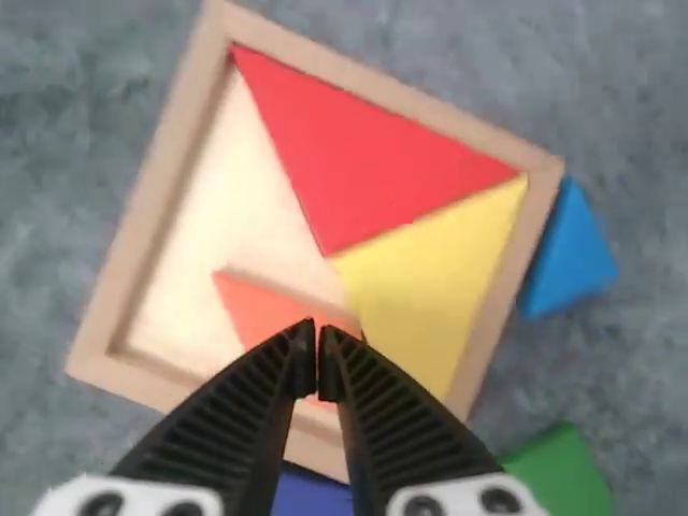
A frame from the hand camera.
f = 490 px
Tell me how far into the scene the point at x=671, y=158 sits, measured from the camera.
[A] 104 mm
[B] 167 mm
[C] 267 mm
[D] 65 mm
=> B
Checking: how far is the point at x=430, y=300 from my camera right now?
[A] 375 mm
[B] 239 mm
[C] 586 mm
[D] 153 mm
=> D
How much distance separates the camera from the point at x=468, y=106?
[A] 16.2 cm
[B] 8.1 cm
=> A
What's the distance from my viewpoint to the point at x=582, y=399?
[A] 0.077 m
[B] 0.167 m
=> B
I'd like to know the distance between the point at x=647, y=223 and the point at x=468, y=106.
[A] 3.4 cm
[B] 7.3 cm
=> B
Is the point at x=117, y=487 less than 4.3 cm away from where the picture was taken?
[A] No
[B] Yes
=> A
